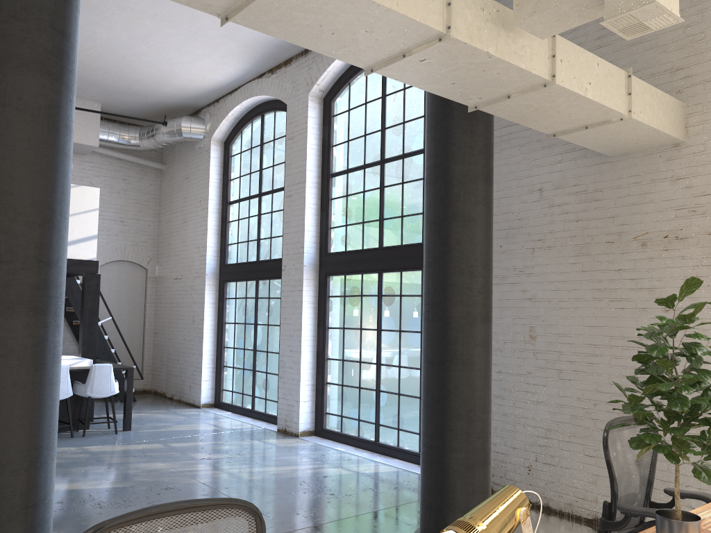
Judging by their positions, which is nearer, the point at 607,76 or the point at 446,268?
the point at 607,76

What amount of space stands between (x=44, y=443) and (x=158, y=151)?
35.7 ft

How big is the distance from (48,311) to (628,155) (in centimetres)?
435

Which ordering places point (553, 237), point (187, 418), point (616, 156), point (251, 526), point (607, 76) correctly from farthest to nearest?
point (187, 418), point (553, 237), point (616, 156), point (607, 76), point (251, 526)

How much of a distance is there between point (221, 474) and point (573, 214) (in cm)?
427

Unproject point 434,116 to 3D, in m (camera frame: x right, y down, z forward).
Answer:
(0.60, -1.21, 4.69)

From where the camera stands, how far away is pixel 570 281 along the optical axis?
530 centimetres

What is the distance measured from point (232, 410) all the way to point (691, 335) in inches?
349

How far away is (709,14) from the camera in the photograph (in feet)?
14.9

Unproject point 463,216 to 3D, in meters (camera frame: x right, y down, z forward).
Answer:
(0.79, -0.44, 4.52)

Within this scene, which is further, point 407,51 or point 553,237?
point 553,237

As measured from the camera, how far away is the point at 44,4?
2712 millimetres

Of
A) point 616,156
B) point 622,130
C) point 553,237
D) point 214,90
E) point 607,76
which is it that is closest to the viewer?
point 607,76

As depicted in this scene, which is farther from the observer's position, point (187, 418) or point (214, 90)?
point (214, 90)

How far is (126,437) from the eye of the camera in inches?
317

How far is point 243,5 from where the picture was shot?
107 inches

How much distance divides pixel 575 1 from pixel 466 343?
7.90ft

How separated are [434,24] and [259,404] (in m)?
7.81

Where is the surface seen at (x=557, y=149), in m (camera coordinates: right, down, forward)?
(1.80, -1.12, 5.47)

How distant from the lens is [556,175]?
5.46 metres

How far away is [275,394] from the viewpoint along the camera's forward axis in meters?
9.40

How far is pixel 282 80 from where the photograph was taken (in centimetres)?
919

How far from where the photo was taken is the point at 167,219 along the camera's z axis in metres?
12.3
